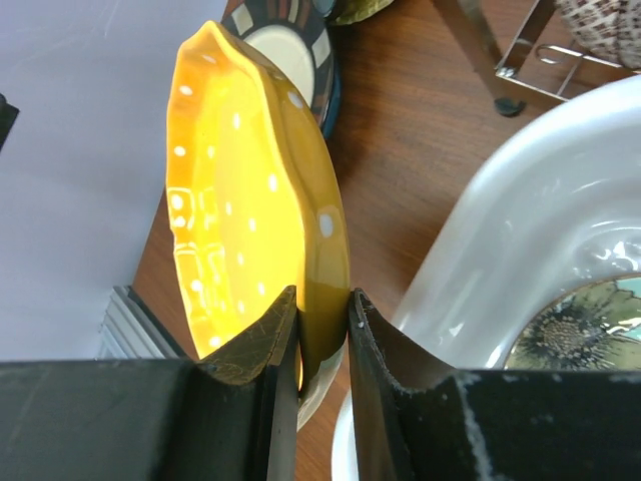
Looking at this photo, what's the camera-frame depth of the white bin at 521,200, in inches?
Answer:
About 7.7 in
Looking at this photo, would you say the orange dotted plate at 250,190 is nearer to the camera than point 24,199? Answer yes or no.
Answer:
Yes
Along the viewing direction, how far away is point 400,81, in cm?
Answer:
About 37.4 cm
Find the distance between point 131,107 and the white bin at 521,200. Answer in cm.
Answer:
About 53.3 cm
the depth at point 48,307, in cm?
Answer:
About 60.2 cm
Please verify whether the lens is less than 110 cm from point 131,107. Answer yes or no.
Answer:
Yes
